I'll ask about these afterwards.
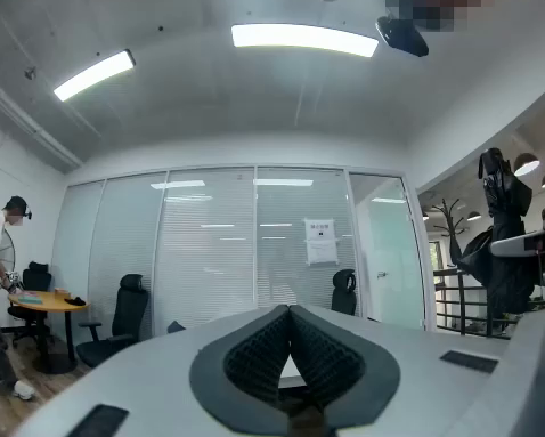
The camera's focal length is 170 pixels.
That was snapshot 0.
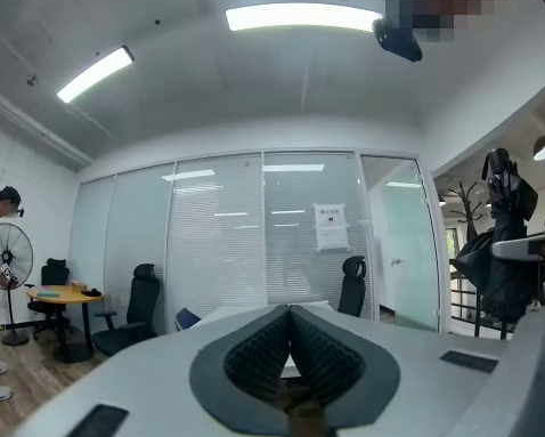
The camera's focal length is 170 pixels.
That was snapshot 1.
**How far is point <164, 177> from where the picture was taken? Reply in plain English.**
Approximately 1.91 m.

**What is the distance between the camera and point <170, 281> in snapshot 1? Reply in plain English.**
Roughly 1.64 m from the viewpoint.

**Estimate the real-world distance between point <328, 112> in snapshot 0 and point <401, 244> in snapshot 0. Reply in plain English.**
About 2.08 m.

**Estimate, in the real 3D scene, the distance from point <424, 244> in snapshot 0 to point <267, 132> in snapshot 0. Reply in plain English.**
Around 2.47 m.

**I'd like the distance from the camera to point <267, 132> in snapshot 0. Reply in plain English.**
Close to 2.07 m.

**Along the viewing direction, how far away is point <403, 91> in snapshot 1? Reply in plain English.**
1.76 m, roughly.

